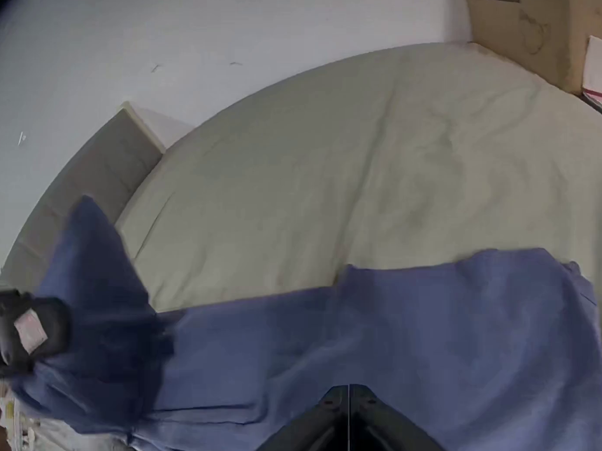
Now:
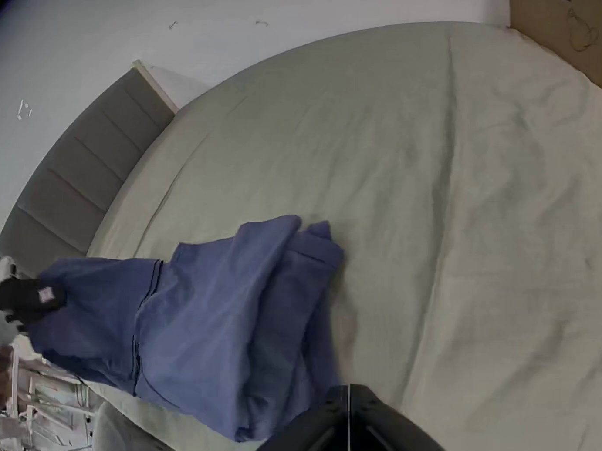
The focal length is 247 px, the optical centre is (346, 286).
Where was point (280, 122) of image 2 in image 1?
[237, 167]
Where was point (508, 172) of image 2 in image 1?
[418, 197]
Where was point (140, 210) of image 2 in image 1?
[128, 247]
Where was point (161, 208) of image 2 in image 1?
[143, 247]
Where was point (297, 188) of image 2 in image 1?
[238, 232]
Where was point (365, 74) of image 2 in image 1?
[315, 112]
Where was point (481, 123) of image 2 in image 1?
[404, 150]
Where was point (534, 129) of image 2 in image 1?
[461, 146]
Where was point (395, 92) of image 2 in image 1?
[334, 128]
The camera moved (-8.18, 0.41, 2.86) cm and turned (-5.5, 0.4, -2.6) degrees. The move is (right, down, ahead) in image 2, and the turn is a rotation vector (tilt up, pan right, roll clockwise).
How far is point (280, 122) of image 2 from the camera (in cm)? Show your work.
In image 1: (237, 167)
Lens distortion: too large to triangulate
Depth by eye ≈ 33.4 cm
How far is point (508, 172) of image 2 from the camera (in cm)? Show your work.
In image 1: (418, 197)
Lens distortion: too large to triangulate
Depth by eye ≈ 18.9 cm
